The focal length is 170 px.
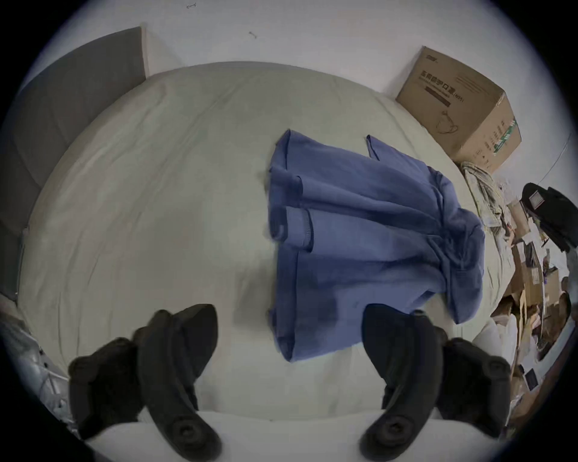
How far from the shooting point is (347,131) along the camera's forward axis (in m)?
0.289

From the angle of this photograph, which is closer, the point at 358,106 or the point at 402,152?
the point at 402,152

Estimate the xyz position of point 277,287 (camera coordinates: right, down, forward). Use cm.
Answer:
(-1.0, 4.7, 13.9)

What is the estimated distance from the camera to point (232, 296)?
128mm

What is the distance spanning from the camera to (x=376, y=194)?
0.665 feet

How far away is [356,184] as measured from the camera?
0.202m

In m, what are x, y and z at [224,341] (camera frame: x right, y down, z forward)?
(-0.052, 0.088, 0.113)

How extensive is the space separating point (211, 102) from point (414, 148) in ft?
1.732

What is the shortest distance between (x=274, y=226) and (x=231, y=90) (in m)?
0.386

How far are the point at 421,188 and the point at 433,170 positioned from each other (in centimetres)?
19.2

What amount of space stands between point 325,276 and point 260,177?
0.129 m

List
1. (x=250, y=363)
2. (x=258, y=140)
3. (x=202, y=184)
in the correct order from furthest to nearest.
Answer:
(x=258, y=140) > (x=202, y=184) > (x=250, y=363)

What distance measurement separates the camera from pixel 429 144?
0.451 m

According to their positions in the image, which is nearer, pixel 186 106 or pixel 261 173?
pixel 261 173

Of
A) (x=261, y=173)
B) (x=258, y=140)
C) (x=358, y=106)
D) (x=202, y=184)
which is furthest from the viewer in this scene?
(x=358, y=106)

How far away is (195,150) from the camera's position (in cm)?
19.2

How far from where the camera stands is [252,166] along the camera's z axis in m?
0.194

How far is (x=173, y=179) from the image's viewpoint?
0.542 feet

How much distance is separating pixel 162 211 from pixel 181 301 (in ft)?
0.309

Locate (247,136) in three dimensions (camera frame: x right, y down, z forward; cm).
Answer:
(-6.1, -14.0, 22.2)

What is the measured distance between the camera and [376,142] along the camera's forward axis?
11.60 inches

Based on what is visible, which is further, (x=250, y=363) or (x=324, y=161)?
(x=324, y=161)

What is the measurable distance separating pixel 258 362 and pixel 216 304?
60mm
